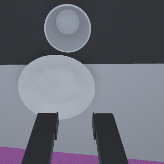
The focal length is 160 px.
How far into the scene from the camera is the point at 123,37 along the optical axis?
0.406m

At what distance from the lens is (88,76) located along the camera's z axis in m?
0.433

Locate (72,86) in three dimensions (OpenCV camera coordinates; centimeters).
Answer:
(-2.9, 1.5, 46.3)

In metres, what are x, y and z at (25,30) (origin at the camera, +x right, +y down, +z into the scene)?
(-0.139, -0.125, 0.378)

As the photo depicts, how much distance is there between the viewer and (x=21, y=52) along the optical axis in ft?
1.323

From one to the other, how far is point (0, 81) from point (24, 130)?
20.4 centimetres

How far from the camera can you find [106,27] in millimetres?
390

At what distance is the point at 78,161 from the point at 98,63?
179.4 centimetres

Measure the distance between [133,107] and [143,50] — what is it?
0.197m

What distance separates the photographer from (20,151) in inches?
68.54

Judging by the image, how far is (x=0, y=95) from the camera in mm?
465

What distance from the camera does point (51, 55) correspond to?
1.279ft

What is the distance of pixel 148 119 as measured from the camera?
1.832ft

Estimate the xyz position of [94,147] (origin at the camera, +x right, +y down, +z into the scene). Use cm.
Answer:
(4.9, 25.8, 61.5)

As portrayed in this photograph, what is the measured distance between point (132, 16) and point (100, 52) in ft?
0.378

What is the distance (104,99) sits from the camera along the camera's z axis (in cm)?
50.2

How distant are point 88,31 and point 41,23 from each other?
13.6 cm
